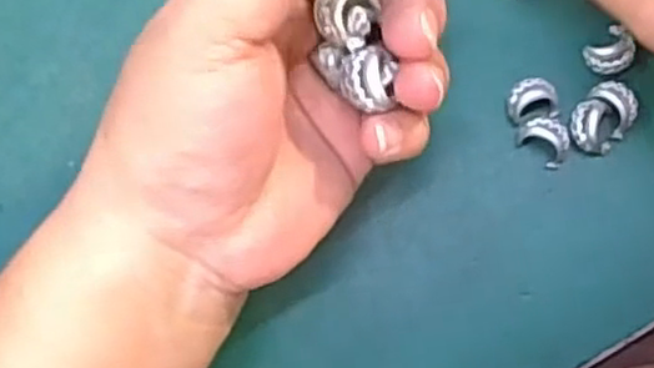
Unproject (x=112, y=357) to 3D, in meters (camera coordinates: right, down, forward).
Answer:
(-0.052, 0.043, 0.229)

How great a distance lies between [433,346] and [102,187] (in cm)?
12.1

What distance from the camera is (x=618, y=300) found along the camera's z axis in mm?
281

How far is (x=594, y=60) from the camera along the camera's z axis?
28.4 cm

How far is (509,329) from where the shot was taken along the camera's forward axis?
0.28 m

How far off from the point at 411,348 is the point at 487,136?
0.08 metres

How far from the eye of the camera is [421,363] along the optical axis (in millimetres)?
286

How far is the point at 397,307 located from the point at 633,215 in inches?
3.46

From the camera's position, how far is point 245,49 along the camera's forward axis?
0.21 metres

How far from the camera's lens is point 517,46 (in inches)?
11.73

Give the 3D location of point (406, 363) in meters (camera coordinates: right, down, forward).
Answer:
(0.027, 0.060, 0.287)

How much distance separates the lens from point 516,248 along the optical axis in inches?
11.31

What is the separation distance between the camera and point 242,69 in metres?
0.21

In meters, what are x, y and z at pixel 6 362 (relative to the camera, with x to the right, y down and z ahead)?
(-0.075, 0.043, 0.226)

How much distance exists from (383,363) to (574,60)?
0.12m

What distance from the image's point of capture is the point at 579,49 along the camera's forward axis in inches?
11.50
